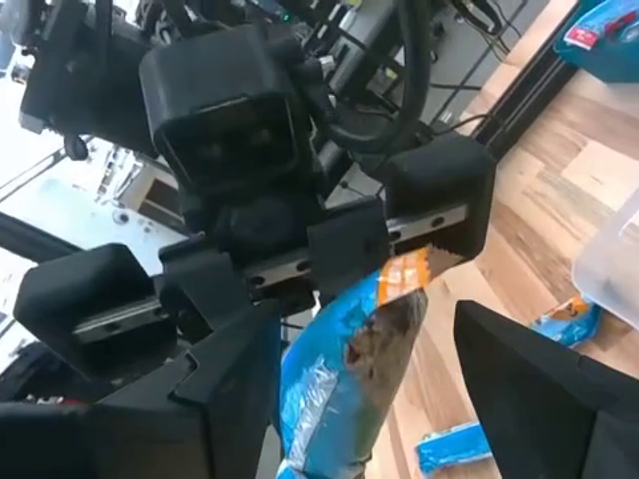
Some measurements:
the point at (x=300, y=274) distance from lens:
17.5 cm.
lens-to-point at (x=348, y=387) distance:
12.6 cm.
distance to the point at (x=360, y=56) minus distance to the point at (x=538, y=84):
40.2 cm.
camera-to-point at (x=91, y=371) distance:
18.2 cm.
estimated depth of the point at (x=264, y=216):
17.1 cm.
the point at (x=328, y=419) depth:
12.7 cm.
the point at (x=300, y=274) to the point at (x=264, y=216) straight line:
2.8 cm.
